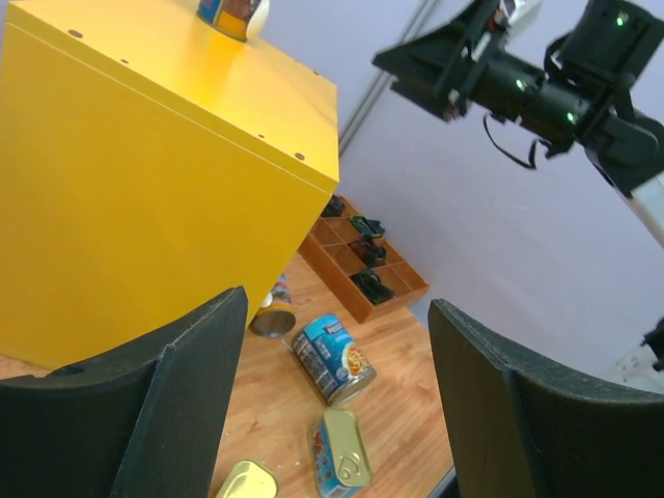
From the lens, the tins at (342, 461) is about 49 centimetres away.
From the lens, the spot at (312, 251) is about 85 centimetres away.
From the lens, the spot at (287, 271) is about 80 centimetres away.
From the lens, the spot at (488, 447) is about 9 centimetres away.
From the lens, the spot at (198, 208) is about 33 centimetres away.
From the lens, the spot at (406, 25) is about 94 centimetres away.
